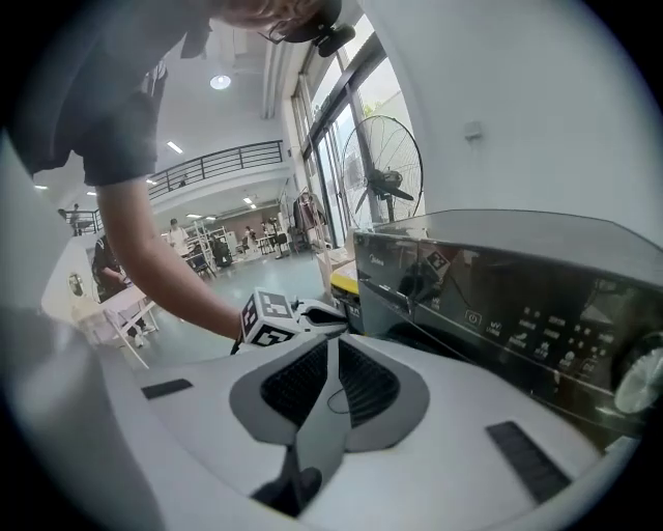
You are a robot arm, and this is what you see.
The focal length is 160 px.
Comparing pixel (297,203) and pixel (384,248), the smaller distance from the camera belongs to pixel (384,248).
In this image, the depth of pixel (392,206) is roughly 95.3 centimeters.
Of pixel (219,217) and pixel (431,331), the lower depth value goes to pixel (431,331).
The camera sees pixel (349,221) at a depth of 264.6 centimeters.
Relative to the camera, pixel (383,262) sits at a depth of 28.6 centimeters.
